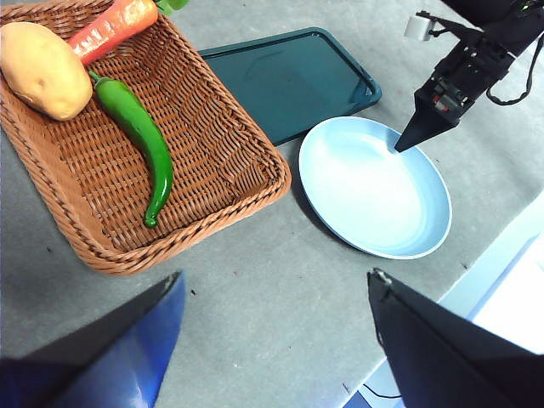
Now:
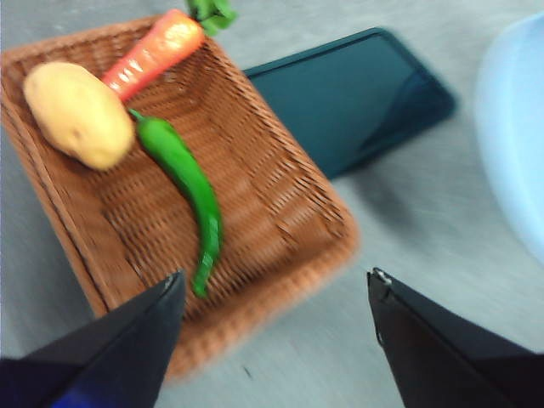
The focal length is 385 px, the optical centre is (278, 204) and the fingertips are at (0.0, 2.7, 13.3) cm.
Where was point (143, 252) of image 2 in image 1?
[99, 192]
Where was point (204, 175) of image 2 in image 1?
[157, 128]
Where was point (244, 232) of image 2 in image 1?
[191, 180]
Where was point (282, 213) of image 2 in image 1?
[225, 165]
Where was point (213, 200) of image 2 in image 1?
[165, 150]
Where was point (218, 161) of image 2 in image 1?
[168, 123]
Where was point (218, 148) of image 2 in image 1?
[168, 112]
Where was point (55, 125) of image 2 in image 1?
[21, 73]
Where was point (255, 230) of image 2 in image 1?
[201, 178]
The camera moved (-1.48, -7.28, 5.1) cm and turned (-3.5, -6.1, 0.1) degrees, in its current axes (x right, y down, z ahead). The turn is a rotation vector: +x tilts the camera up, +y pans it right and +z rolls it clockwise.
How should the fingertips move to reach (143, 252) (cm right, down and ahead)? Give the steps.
Same point in image 1: (99, 192)
Lens distortion: small
Corrected for the turn = (99, 192) rotated by (3.5, 6.1, -0.1) degrees = (146, 170)
Shift in y = 170 - 252 = -82 px
Pixels from centre = 170 - 204 = -34 px
Depth = (focal length * move down - pixels from centre * move ahead) / shift = (385 * (-7.28) - (-34) * 5.1) / (-82) = (-2802.8 - (-173.4)) / (-82) = -2629.4 / (-82) = 32.1 cm
Right of the camera = (x - centre x) * depth / focal length = (143 - 278) * 32.1 / 385 = -11.3 cm
Down from the camera = (y - centre y) * depth / focal length = (252 - 204) * 32.1 / 385 = 4.0 cm
From the fingertips = (right, down, depth) - fingertips = (-11.3, 4.0, 32.1) - (0.0, 2.7, 13.3) = (-11.3, 1.3, 18.8) cm
If I closed now, would that point be between the fingertips? no
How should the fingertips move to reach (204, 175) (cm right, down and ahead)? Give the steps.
Same point in image 1: (157, 128)
Lens distortion: small
Corrected for the turn = (157, 128) rotated by (3.5, 6.1, -0.1) degrees = (199, 106)
Shift in y = 106 - 175 = -69 px
Pixels from centre = 106 - 204 = -98 px
Depth = (focal length * move down - pixels from centre * move ahead) / shift = (385 * (-7.28) - (-98) * 5.1) / (-69) = (-2802.8 - (-499.8)) / (-69) = -2303 / (-69) = 33.4 cm
Right of the camera = (x - centre x) * depth / focal length = (204 - 278) * 33.4 / 385 = -6.4 cm
Down from the camera = (y - centre y) * depth / focal length = (175 - 204) * 33.4 / 385 = -2.5 cm
From the fingertips = (right, down, depth) - fingertips = (-6.4, -2.5, 33.4) - (0.0, 2.7, 13.3) = (-6.4, -5.2, 20.1) cm
If I closed now, would that point be between the fingertips? no
